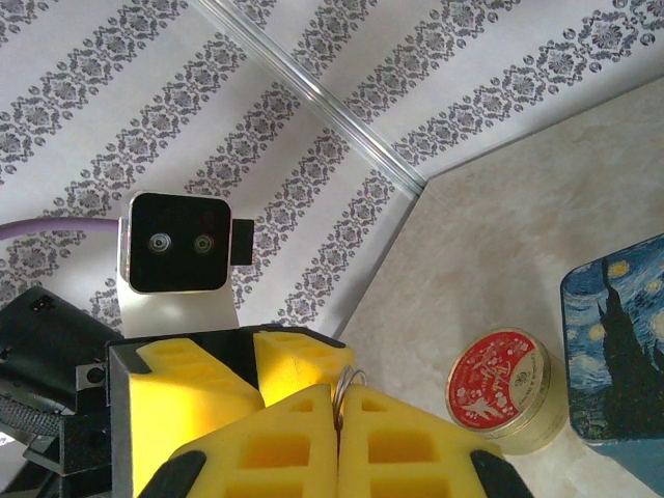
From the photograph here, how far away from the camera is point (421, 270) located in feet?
2.113

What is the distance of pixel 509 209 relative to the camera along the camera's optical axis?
0.553m

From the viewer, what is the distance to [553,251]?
1.427ft

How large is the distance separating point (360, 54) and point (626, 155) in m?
0.450

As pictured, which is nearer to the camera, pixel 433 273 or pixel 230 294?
pixel 230 294

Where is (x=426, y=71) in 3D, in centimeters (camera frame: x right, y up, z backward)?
(15.4, 29.6, -65.9)

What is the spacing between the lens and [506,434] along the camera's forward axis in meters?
0.307

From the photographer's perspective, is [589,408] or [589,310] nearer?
[589,408]

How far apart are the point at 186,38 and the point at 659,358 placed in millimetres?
828

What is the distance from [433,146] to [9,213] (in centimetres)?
72.2

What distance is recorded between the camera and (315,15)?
2.247ft

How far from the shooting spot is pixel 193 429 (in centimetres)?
9.9

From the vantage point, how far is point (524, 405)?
30.1 cm

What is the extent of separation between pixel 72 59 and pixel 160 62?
13.7 centimetres

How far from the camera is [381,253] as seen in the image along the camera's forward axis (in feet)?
2.848

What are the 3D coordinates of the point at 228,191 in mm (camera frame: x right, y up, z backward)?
(-190, 114, -751)

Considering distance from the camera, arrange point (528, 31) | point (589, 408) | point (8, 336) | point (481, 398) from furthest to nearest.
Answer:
point (528, 31)
point (481, 398)
point (589, 408)
point (8, 336)

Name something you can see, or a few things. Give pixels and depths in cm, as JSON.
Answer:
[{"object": "key", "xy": [340, 395], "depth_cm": 8.4}, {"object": "round red tin", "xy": [508, 389], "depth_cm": 32.1}]
